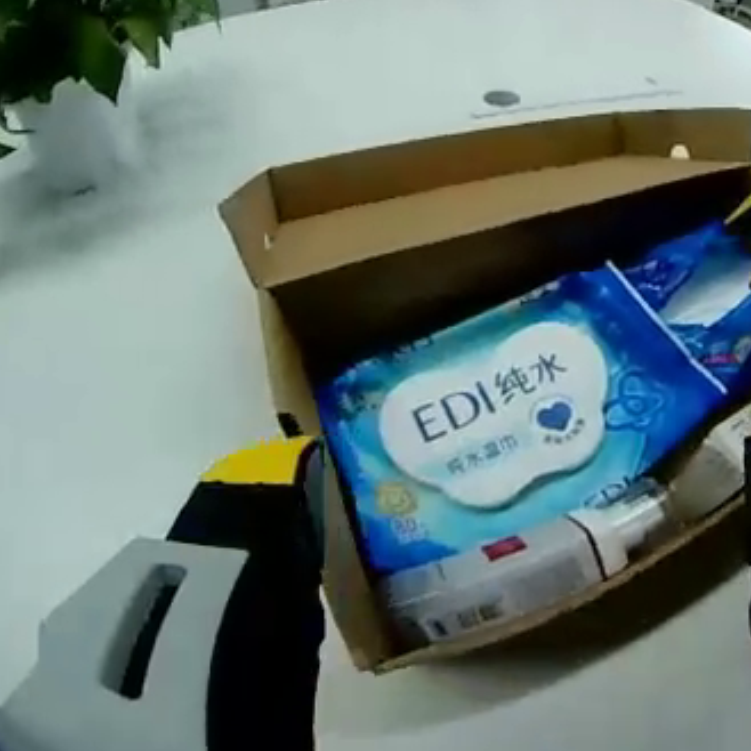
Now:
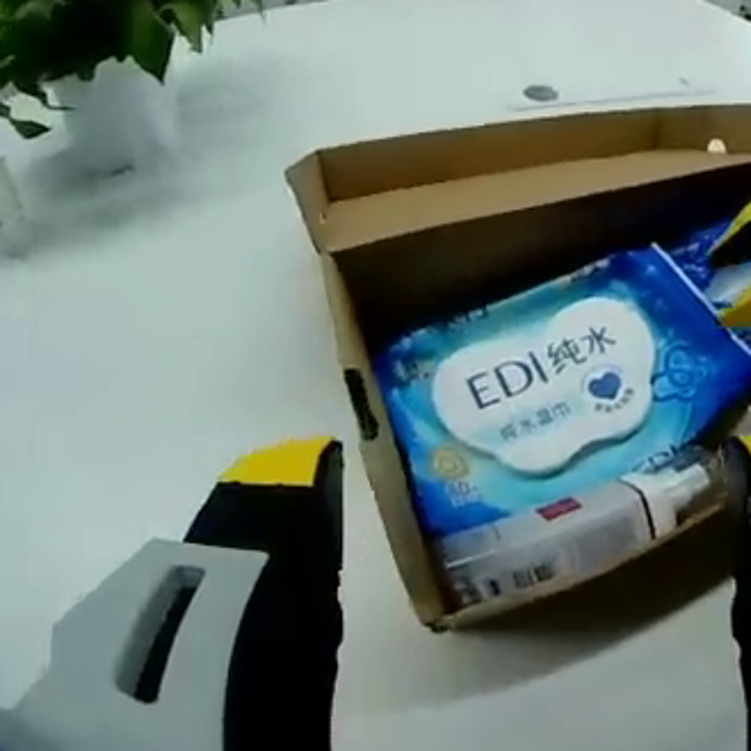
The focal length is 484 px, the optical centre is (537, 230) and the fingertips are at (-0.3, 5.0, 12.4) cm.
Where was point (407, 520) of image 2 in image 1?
[350, 560]
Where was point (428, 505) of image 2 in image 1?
[373, 543]
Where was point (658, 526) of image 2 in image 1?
[608, 564]
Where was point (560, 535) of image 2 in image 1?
[504, 575]
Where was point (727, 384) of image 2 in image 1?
[684, 412]
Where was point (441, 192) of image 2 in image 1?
[393, 211]
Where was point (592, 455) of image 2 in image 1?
[542, 488]
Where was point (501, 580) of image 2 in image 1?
[445, 621]
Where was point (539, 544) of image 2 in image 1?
[484, 585]
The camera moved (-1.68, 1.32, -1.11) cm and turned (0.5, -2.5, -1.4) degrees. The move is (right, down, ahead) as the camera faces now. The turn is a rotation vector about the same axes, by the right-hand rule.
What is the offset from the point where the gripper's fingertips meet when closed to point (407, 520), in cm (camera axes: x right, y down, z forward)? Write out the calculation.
Match in image 1: (350, 560)
Lens distortion: too large to triangulate
Depth by eye ~ 13.7 cm
Right of the camera ~ -4.3 cm
Down from the camera ~ 9.7 cm
Offset = (right, down, depth) - fingertips = (-4.3, 9.7, 13.7) - (-0.3, 5.0, 12.4) = (-4.0, 4.7, 1.3) cm
Between the fingers? no
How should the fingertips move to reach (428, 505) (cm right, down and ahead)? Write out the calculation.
Match in image 1: (373, 543)
Lens distortion: too large to triangulate
Depth by eye ~ 16.5 cm
Right of the camera ~ -4.3 cm
Down from the camera ~ 10.9 cm
Offset = (right, down, depth) - fingertips = (-4.3, 10.9, 16.5) - (-0.3, 5.0, 12.4) = (-4.0, 5.9, 4.1) cm
Between the fingers? no
